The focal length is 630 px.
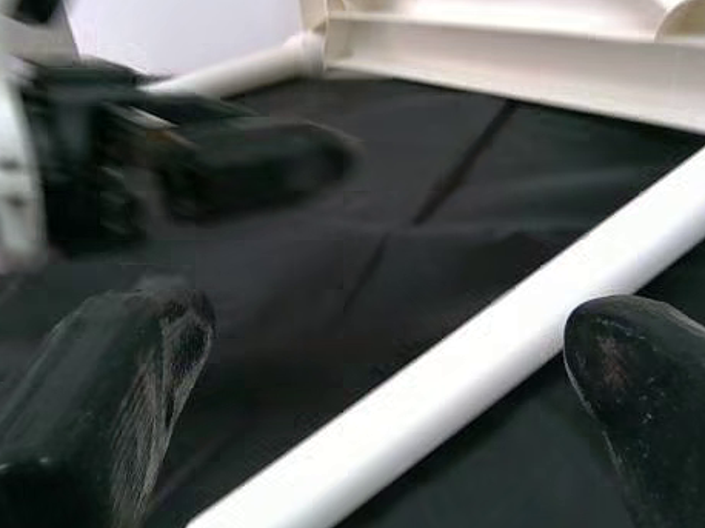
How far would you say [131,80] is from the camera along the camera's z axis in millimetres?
221

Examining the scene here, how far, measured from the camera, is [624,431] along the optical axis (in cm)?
8.8

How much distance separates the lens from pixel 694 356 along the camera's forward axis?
0.239 ft

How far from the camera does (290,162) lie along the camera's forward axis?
0.192 meters

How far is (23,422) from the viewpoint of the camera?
0.196ft

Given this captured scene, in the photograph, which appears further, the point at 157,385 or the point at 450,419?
the point at 450,419

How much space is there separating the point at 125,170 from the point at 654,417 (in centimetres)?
16.8

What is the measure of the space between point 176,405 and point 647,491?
0.216 feet

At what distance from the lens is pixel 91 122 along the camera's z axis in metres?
0.193

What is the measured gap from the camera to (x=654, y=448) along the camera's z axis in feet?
0.263

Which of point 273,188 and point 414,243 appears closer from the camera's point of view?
point 273,188

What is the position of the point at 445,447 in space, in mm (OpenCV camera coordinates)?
(27, 54, 188)

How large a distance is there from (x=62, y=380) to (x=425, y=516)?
131 millimetres

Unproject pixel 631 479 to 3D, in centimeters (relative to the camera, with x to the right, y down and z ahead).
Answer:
(3.8, 2.9, 8.6)

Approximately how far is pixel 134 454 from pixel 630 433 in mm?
65

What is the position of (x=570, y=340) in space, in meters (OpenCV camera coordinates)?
(0.036, 0.013, 0.104)

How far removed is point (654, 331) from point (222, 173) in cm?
13.1

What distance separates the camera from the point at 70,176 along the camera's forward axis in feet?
0.630

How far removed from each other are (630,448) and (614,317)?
18 mm

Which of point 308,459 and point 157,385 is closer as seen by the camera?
point 157,385

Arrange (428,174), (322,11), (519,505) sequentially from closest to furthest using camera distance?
1. (519,505)
2. (428,174)
3. (322,11)

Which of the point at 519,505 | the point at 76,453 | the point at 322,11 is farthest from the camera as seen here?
the point at 322,11

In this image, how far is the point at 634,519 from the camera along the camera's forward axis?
0.085 metres
